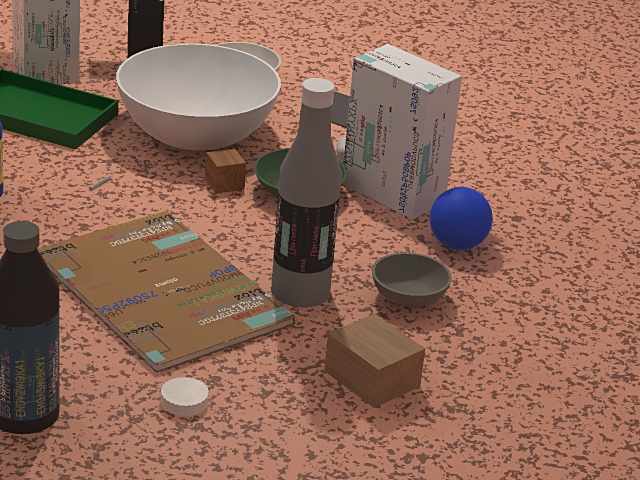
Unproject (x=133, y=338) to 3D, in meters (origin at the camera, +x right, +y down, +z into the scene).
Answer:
(-0.176, 0.093, 1.632)

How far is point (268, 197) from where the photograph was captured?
189.8 centimetres

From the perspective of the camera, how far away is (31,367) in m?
1.48

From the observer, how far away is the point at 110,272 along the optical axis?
1727 millimetres

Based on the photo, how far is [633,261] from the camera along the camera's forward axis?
1842 mm

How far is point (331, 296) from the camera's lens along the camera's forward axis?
173.8 cm

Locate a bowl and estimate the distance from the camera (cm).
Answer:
(411, 279), 176.5 cm

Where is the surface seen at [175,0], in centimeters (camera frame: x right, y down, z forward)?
(-19.5, -32.4, 233.4)

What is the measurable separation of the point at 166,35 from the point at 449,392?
2.660ft

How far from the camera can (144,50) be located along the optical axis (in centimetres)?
202.8

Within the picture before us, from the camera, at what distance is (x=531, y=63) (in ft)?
7.38

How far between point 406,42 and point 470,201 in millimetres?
529

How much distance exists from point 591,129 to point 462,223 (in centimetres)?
37.8

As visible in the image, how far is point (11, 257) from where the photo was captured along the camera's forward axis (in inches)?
56.66

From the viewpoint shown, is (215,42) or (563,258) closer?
(563,258)

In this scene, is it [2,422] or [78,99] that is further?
[78,99]

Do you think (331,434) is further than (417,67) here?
No

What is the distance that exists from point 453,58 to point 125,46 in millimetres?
424

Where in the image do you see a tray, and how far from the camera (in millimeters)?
(52, 110), 2027 millimeters
